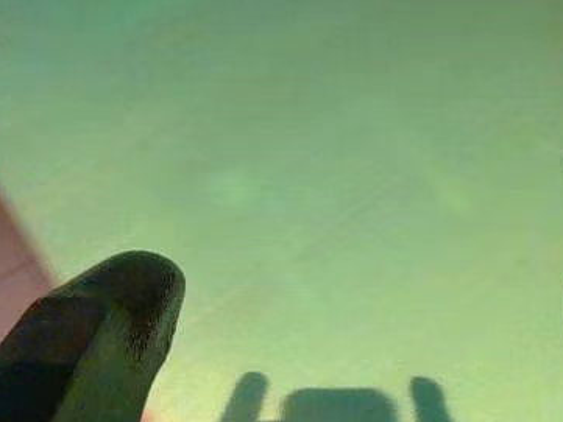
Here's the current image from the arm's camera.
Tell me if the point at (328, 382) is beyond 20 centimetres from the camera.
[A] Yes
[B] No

[A]

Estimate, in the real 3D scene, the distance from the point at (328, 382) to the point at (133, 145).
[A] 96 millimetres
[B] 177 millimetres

[B]

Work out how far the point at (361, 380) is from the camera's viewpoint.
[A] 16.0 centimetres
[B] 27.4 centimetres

[B]

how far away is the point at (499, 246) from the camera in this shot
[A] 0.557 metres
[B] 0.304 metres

[B]

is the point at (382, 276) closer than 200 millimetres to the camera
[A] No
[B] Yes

[A]

